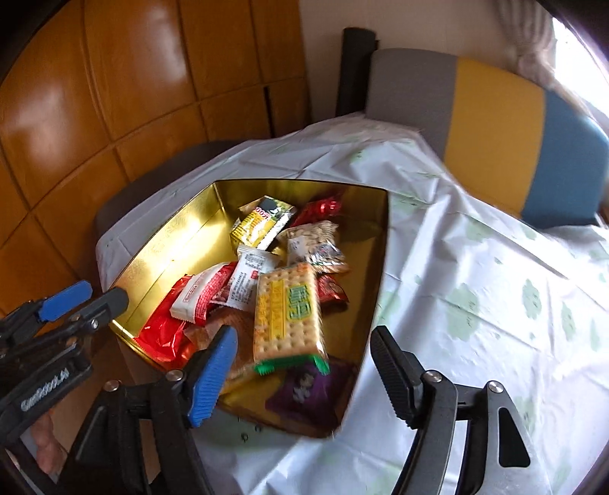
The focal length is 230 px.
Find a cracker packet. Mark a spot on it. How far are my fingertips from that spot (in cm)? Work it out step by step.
Where the fingertips would meet: at (304, 330), depth ≈ 12.9 cm
Cracker packet: at (288, 337), depth ≈ 14.2 cm
Ahead = object depth − fingertip depth = 14.2 − 12.9 = 1.3 cm
Right of the fingertips ≈ -1.0 cm
Down from the fingertips ≈ 0.8 cm
Straight-line distance = √(ahead² + right² + down²) = √(1.3² + (-1.0)² + 0.8²) = 1.8 cm
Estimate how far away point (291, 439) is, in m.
0.13
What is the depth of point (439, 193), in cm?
32.0
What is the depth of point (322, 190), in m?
0.29
